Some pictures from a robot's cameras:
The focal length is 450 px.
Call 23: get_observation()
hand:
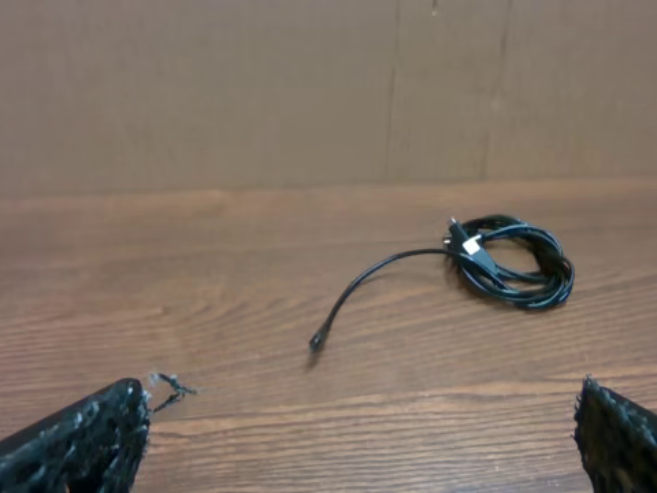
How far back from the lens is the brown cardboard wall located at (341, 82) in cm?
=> 56.3 centimeters.
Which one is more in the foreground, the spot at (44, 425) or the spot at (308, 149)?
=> The spot at (44, 425).
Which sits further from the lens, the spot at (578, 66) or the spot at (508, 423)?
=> The spot at (578, 66).
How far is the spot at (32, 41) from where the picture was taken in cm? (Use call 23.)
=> 51.7 centimeters.
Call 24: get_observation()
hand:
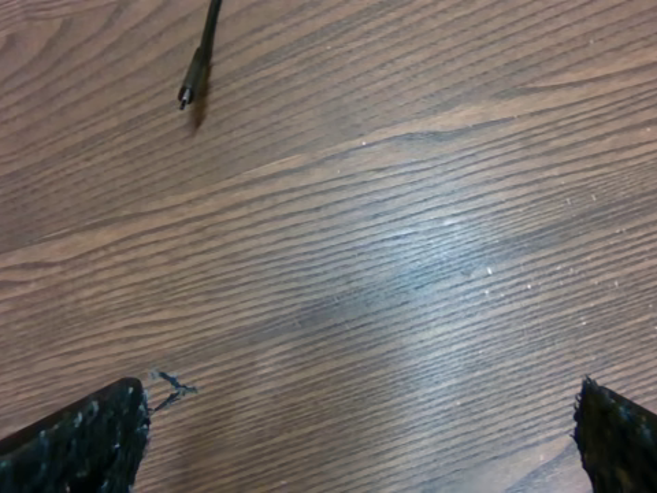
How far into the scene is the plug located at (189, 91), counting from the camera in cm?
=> 21.5 centimeters.
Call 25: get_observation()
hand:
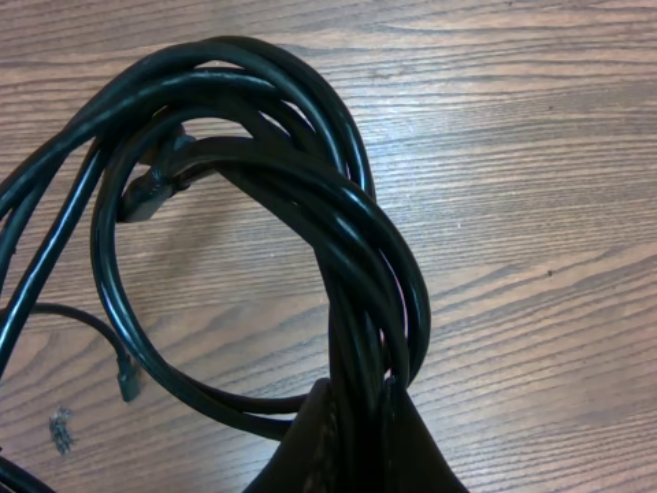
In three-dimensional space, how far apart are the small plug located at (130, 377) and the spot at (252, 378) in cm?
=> 7.4 centimeters.
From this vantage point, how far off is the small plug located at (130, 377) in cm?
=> 28.5 centimeters.
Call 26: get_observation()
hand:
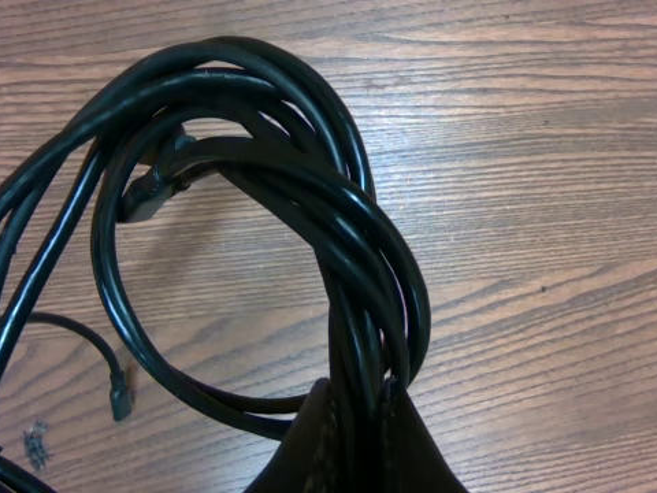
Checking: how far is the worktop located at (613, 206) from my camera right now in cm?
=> 28.2 centimeters.
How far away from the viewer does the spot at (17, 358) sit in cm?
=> 27.5 centimeters.
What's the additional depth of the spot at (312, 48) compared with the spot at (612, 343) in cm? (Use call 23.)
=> 20.0 centimeters.
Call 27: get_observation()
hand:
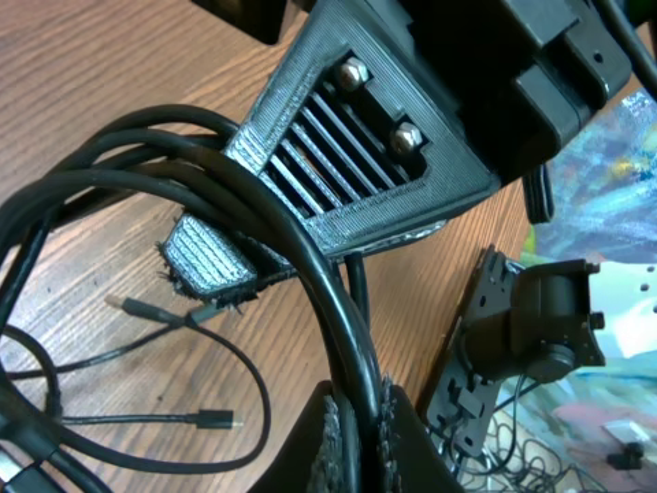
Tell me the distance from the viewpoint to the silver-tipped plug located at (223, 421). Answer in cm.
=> 34.5 centimeters.
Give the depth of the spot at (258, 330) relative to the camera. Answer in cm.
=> 38.6 centimeters.
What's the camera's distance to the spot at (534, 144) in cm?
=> 10.0 centimeters.
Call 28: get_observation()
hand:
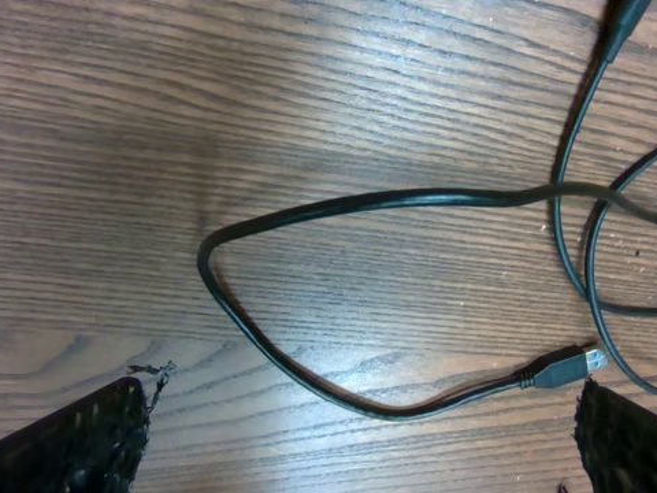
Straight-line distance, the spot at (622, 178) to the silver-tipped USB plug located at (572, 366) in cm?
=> 9.7 centimeters.
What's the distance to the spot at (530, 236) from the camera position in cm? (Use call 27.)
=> 101.3 centimeters.
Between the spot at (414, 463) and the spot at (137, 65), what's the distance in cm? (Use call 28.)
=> 23.0 centimeters.
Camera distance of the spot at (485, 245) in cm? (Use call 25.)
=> 28.4 centimeters.
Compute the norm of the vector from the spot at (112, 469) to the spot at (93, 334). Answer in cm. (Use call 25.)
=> 8.5 centimeters.
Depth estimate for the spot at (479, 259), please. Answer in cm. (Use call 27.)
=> 54.9 centimeters.
